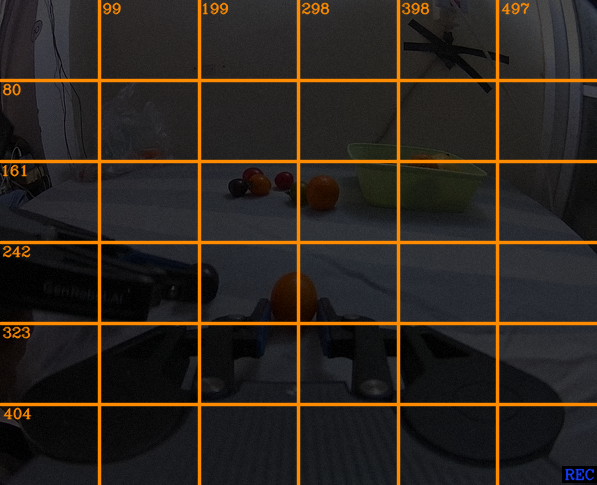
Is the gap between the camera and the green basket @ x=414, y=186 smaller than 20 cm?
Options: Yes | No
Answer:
No
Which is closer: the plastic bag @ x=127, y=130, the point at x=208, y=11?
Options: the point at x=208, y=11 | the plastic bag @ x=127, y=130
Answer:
the point at x=208, y=11
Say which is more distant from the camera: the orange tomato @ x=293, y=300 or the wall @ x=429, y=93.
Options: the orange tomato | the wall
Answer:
the wall
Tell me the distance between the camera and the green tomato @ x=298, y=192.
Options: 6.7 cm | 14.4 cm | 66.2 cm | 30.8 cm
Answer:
30.8 cm
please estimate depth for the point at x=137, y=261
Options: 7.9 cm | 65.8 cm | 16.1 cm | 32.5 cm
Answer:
16.1 cm
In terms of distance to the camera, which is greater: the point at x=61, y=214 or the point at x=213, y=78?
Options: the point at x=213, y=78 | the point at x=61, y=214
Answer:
the point at x=213, y=78
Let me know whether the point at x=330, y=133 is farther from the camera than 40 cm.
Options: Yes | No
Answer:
Yes
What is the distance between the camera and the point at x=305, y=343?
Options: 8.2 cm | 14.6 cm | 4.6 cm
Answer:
14.6 cm
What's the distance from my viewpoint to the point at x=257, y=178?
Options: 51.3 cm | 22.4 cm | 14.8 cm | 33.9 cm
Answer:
33.9 cm
